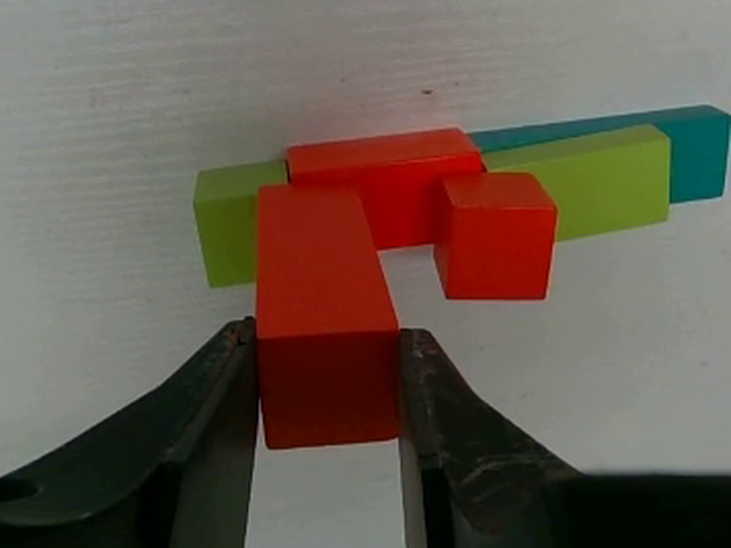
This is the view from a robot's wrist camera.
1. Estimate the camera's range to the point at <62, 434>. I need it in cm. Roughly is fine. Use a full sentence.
Seen from the camera, the point at <62, 434> lies at a depth of 26 centimetres.
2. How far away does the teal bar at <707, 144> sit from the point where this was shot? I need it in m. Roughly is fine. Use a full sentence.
Looking through the camera, the teal bar at <707, 144> is about 0.23 metres away.
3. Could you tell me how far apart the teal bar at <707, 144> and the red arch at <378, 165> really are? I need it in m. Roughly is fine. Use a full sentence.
Between the teal bar at <707, 144> and the red arch at <378, 165>, the distance is 0.10 metres.
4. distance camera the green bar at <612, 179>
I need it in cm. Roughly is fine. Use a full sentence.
From where the picture was taken, the green bar at <612, 179> is about 22 centimetres away.
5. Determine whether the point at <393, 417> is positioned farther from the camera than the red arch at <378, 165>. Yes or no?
No
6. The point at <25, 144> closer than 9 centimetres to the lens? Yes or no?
No
